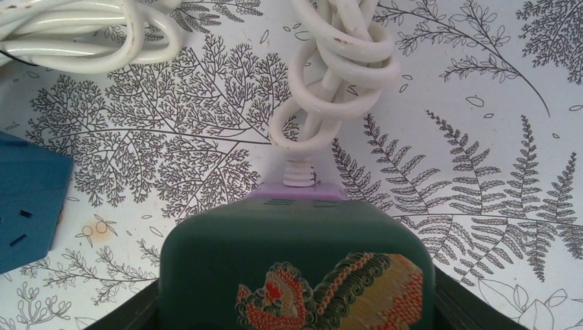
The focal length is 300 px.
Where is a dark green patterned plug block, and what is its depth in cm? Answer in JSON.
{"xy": [276, 264], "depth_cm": 5.9}
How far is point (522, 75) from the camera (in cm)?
13.6
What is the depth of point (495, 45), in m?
0.136
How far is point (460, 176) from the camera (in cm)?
14.1
